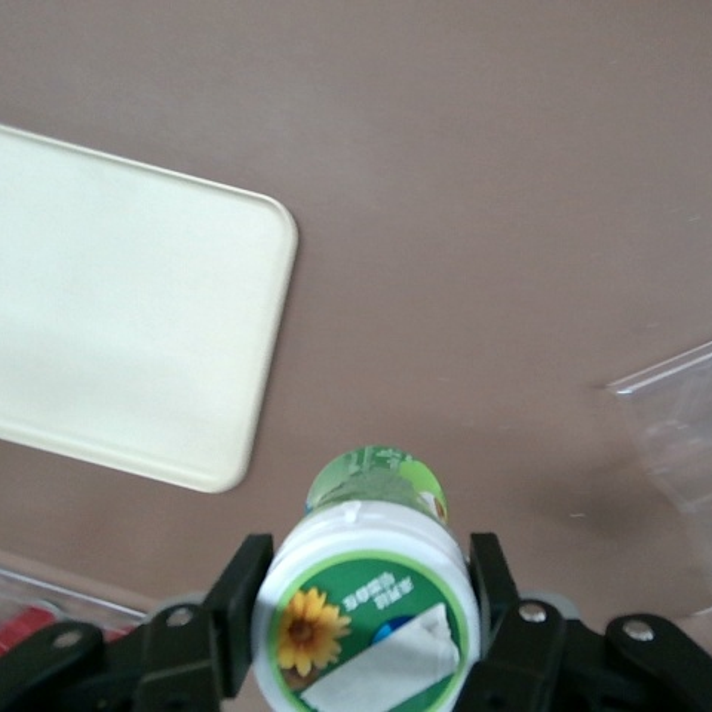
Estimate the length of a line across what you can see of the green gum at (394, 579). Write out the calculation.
Physical span ~ 4.6 cm
Opposite edges: (264, 579), (469, 579)
Apparent span = 469 - 264 = 205 px
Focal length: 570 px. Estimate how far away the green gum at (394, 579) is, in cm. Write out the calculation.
Distance = focal length * physical span / apparent span = 570 * 4.6 / 205 = 12.8 cm
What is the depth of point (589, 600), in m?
0.532
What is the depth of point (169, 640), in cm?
9.8
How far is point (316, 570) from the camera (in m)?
0.125
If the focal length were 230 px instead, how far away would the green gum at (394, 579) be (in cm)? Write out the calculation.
Distance = focal length * physical span / apparent span = 230 * 4.6 / 205 = 5.2 cm
